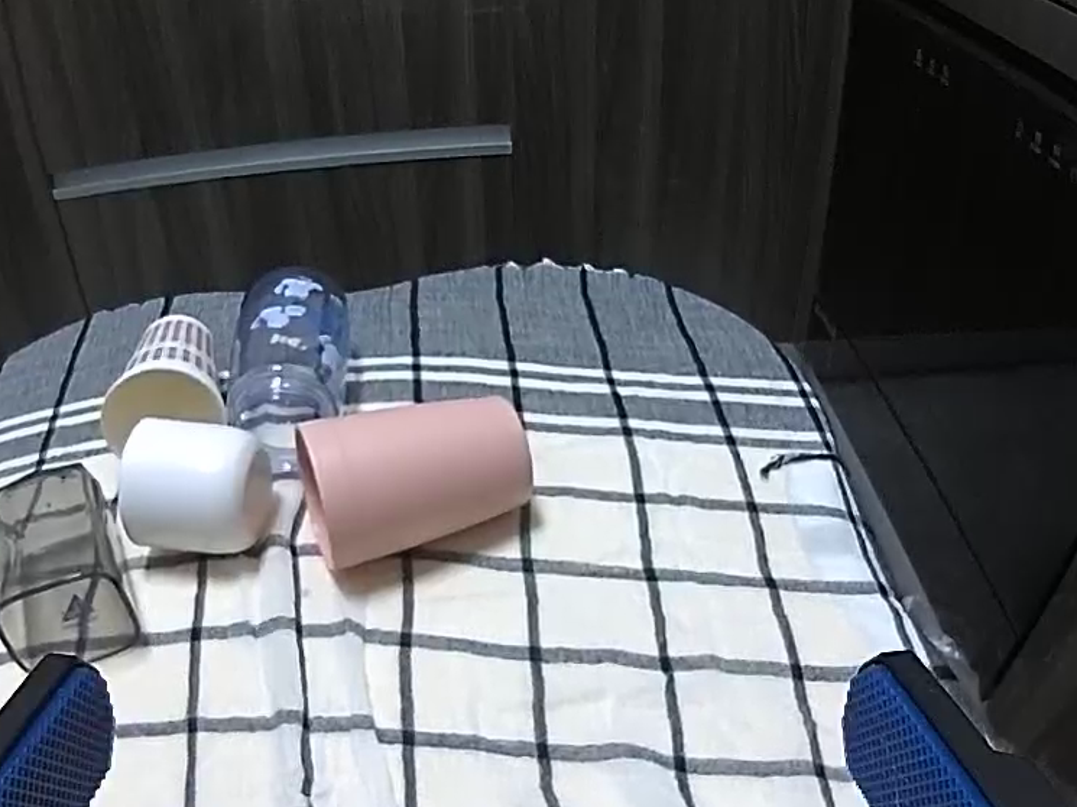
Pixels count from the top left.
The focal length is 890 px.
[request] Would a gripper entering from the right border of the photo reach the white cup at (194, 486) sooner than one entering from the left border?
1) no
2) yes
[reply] 1) no
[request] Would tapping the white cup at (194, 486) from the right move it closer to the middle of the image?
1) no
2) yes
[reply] 1) no
